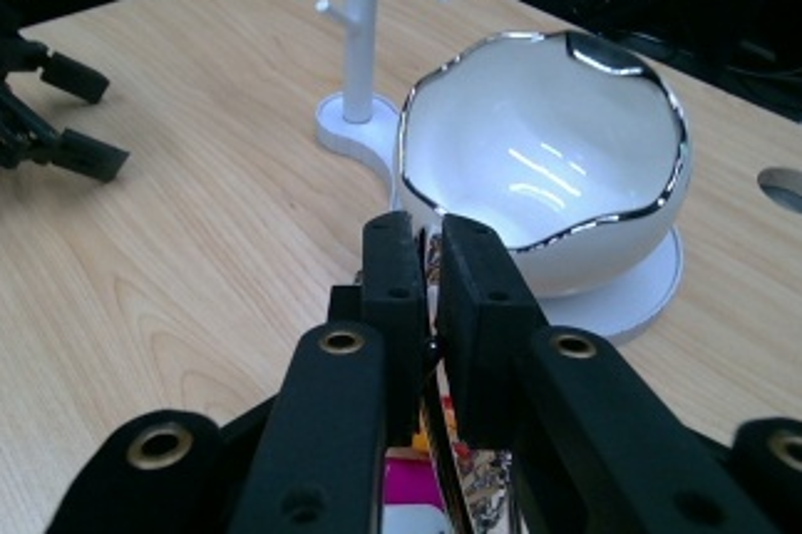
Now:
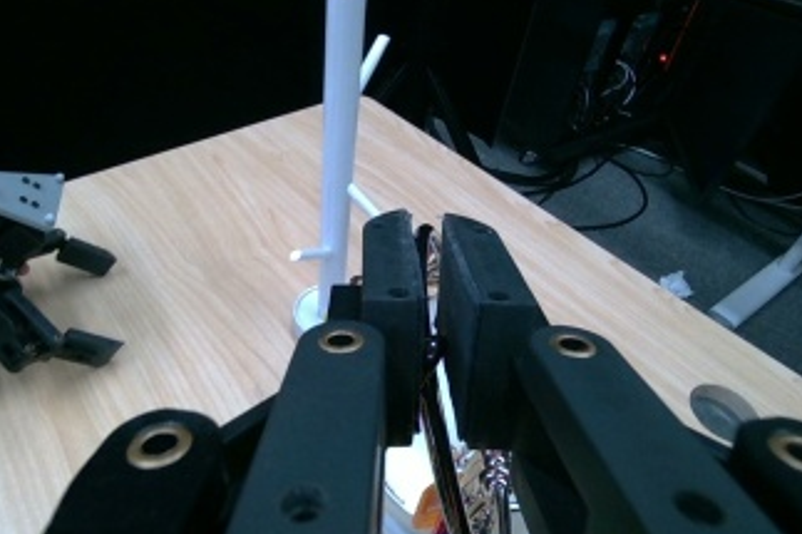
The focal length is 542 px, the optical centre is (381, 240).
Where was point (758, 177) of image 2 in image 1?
[765, 56]
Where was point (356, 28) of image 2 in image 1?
out of view
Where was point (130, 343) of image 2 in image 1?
[136, 160]
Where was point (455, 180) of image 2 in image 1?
[475, 4]
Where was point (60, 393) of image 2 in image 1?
[65, 209]
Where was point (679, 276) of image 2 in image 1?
hidden
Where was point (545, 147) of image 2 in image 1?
hidden
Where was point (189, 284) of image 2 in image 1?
[195, 105]
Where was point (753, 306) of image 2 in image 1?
hidden
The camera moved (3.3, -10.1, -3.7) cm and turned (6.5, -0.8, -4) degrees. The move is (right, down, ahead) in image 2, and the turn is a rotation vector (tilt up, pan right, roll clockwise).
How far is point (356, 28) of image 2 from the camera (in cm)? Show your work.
In image 1: out of view, so can't triangulate
Estimated depth ~ 27.3 cm
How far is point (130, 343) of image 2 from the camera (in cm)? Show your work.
In image 1: (136, 160)
Lens distortion: small
Corrected for the turn = (136, 160) rotated by (-6.5, 0.8, 4) degrees = (152, 206)
Disparity in y = 206 - 343 = -137 px
Pixels from centre = 206 - 240 = -34 px
Depth = (focal length * move down - pixels from centre * move ahead) / disparity = (542 * (-10.1) - (-34) * (-3.7)) / (-137) = (-5474.2 - 125.8) / (-137) = -5600 / (-137) = 40.9 cm
